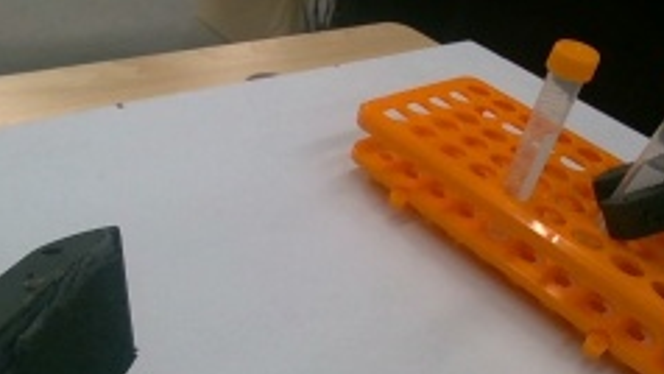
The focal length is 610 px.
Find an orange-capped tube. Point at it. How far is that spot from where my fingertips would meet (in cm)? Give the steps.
Where the fingertips would meet: at (396, 253), depth ≈ 11.2 cm
Orange-capped tube: at (570, 62), depth ≈ 26.9 cm
Forward = object depth - fingertip depth = 26.9 - 11.2 = 15.7 cm
Right of the fingertips ≈ 9.2 cm
Down from the fingertips ≈ -8.2 cm
Total distance = sqrt(forward^2 + right^2 + down^2) = sqrt(15.7^2 + 9.2^2 + (-8.2)^2) = 20.0 cm
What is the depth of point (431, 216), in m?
0.353
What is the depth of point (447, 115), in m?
0.384
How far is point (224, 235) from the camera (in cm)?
32.7
